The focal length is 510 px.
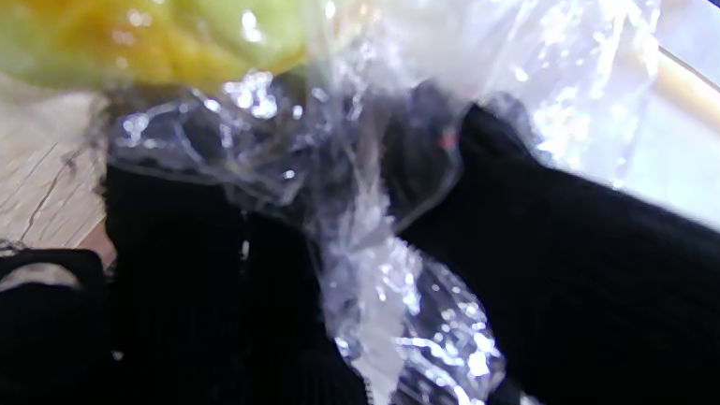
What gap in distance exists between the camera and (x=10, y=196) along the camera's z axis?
23.6 centimetres

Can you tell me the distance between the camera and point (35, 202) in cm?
26.9

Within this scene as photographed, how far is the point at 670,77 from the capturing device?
3.156 ft

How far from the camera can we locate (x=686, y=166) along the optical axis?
2.978ft

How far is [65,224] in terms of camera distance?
0.344 m

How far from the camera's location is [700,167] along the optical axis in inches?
36.15

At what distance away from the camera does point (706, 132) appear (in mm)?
954

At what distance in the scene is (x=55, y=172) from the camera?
0.880ft
